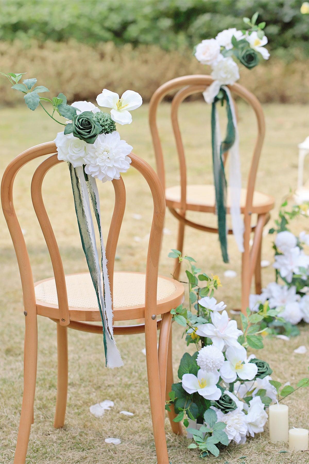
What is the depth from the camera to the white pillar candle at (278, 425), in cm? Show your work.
Edge pixels: (278, 403), (279, 442)
Actual span across the line of sight ≈ 11.9 cm
Apparent span = sqrt((279 - 278)^2 + (442 - 403)^2) = 39 px
Focal length ≈ 1080 px
Distance from the camera = focal length * actual span / apparent span = 1080 * 11.9 / 39 = 329.5 cm
